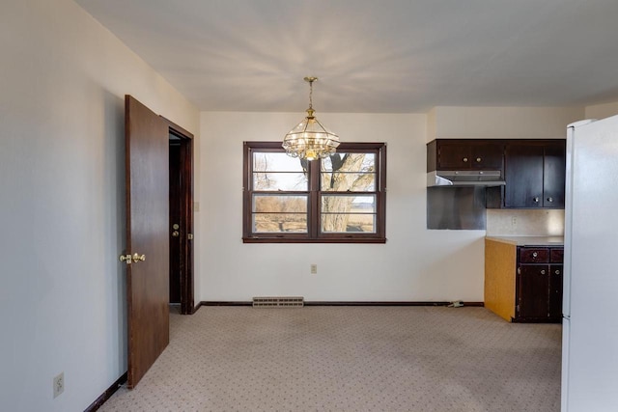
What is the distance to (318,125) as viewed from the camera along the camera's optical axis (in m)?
3.90

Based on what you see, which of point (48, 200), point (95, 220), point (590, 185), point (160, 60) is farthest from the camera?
point (160, 60)

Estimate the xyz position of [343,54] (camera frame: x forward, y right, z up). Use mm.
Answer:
(2369, 270, 1192)

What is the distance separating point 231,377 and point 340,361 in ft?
2.97

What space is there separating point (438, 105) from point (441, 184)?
3.18 ft

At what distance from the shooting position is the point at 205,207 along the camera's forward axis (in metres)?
3.97

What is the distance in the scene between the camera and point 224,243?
3.98m

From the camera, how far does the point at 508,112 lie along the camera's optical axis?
3.75 m

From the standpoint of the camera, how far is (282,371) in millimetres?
2414

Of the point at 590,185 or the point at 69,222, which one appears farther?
the point at 69,222

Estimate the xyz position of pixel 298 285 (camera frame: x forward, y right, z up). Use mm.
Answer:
(3998, -135, -1051)

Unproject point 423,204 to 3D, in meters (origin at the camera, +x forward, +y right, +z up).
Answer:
(4.00, 1.52, 0.03)

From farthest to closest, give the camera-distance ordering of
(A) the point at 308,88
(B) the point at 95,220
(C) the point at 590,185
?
(A) the point at 308,88, (B) the point at 95,220, (C) the point at 590,185

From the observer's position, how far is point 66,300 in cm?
174

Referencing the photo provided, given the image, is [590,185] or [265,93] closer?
[590,185]

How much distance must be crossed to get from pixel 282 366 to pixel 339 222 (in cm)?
203

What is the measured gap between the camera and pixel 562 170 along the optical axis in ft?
12.1

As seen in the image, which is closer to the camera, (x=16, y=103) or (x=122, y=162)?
(x=16, y=103)

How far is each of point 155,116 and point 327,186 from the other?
2218mm

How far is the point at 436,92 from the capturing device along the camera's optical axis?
10.6ft

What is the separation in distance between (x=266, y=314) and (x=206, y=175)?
6.37 ft

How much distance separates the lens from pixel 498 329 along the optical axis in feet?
10.7

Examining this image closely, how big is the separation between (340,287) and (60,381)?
2.94m
